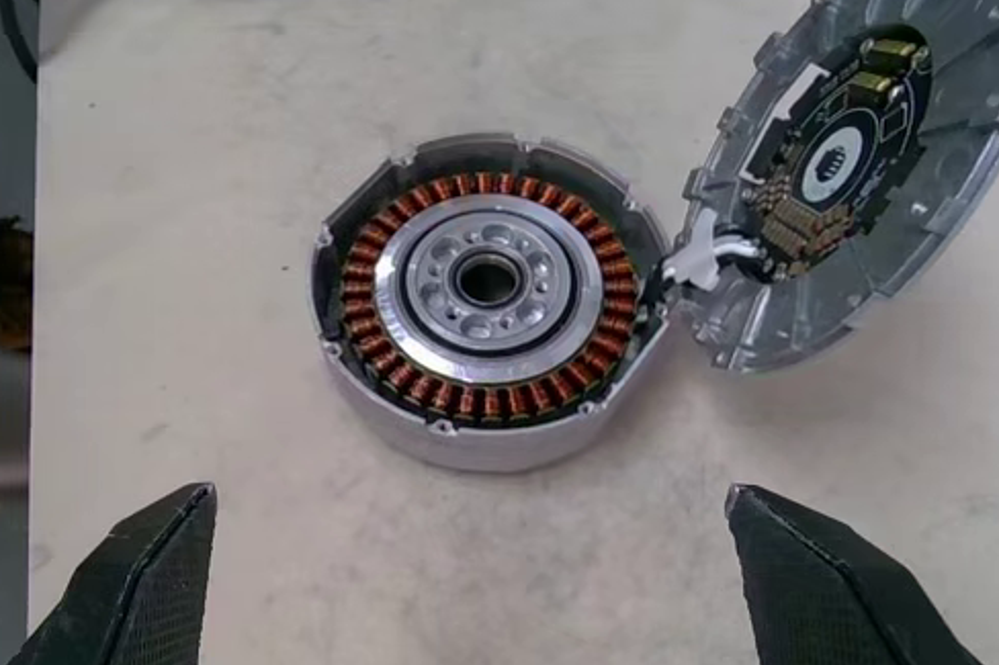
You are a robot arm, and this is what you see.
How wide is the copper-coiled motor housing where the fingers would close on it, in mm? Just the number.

83

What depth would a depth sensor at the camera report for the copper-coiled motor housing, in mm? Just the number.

203

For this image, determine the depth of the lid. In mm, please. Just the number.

152

